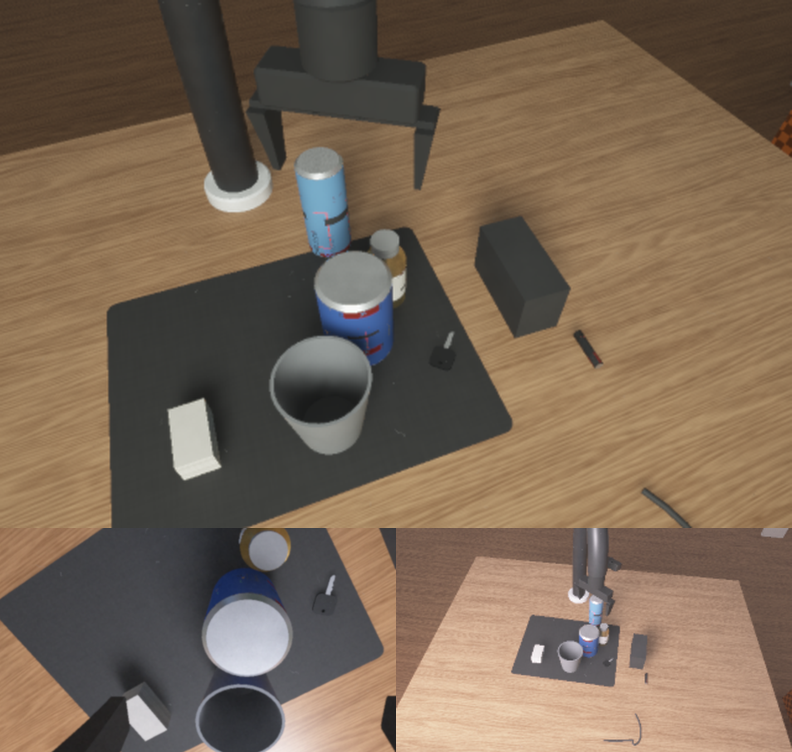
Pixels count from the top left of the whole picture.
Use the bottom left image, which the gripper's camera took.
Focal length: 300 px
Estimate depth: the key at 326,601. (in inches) 12.7 in.
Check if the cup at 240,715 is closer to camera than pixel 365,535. No.
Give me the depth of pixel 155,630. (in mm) 368 mm.
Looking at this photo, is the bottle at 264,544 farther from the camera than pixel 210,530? No.
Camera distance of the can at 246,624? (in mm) 234 mm.
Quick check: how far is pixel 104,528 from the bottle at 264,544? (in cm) 18.8 cm.
